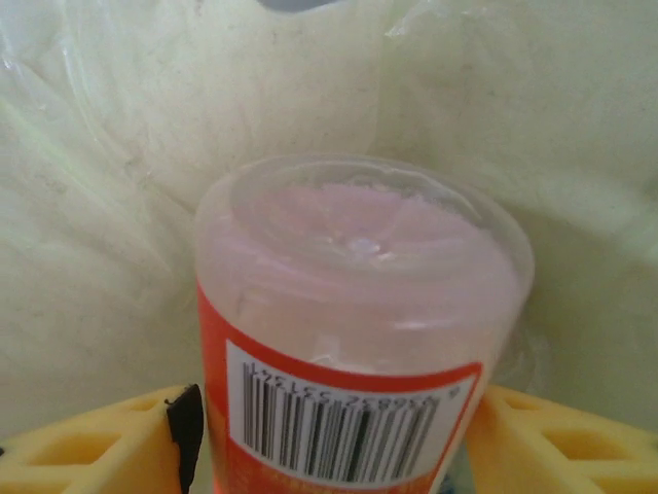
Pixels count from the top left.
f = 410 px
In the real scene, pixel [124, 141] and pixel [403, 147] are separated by 132 mm, point to point.
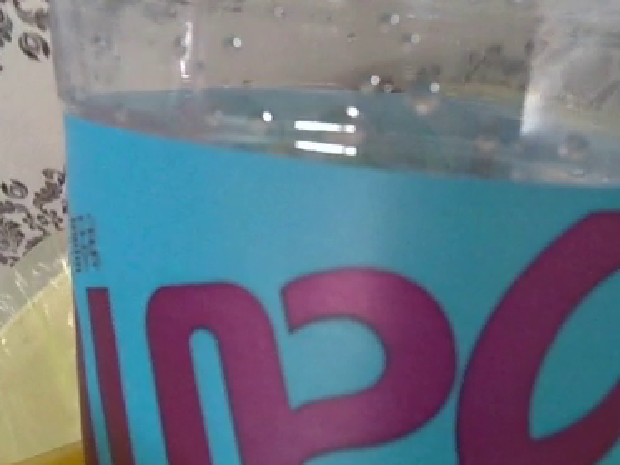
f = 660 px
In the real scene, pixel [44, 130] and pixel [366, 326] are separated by 334 mm, point to point.
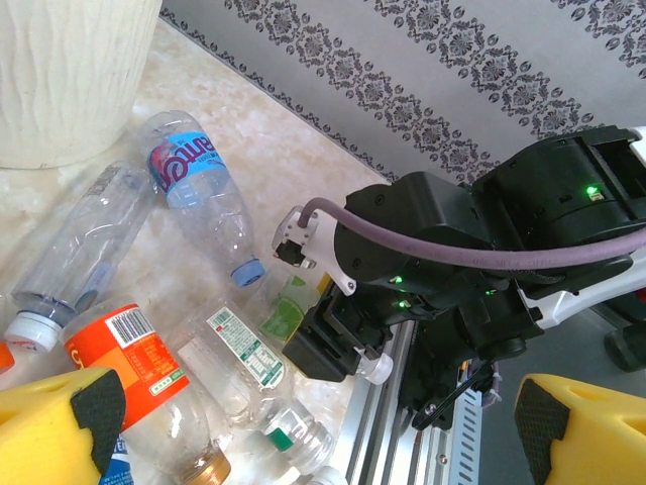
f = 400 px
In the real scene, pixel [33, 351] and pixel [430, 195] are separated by 315 mm, point to point.
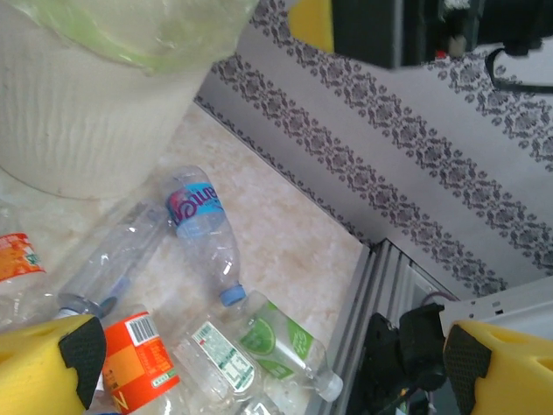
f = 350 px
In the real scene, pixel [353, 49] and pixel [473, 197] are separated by 578 mm, point to point.
